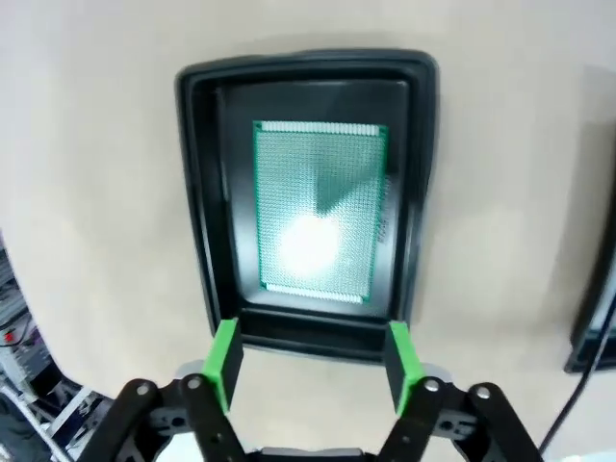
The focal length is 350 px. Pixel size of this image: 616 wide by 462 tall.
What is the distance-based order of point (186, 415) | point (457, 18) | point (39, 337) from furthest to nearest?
point (39, 337), point (457, 18), point (186, 415)

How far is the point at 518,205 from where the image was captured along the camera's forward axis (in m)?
0.18

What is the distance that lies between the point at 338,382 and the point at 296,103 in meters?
0.22

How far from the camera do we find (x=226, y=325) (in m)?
0.14

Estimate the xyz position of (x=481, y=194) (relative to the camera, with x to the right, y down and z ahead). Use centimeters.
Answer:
(10.3, -2.7, 18.6)

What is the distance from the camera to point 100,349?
1.173 ft

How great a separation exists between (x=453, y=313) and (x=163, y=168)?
0.757ft

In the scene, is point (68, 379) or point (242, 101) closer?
point (242, 101)

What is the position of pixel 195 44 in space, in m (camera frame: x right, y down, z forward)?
(-0.072, -0.126, 0.189)

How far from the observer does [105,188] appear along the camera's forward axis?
0.25m

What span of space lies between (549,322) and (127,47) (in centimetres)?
36.9

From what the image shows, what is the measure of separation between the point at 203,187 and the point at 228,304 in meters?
0.09

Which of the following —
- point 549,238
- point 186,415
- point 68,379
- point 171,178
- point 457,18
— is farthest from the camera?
point 68,379

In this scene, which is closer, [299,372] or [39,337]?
[299,372]

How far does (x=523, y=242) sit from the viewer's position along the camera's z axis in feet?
0.62

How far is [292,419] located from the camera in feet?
1.02

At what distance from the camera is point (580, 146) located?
6.10 inches

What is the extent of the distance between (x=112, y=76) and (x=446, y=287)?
28.6cm

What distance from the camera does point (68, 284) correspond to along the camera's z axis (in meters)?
0.32

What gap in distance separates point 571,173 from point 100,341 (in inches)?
18.72

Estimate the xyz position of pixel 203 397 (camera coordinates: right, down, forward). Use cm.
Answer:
(-3.1, 4.6, 9.2)

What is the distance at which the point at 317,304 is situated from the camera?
0.802ft

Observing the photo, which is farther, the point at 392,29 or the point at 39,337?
the point at 39,337
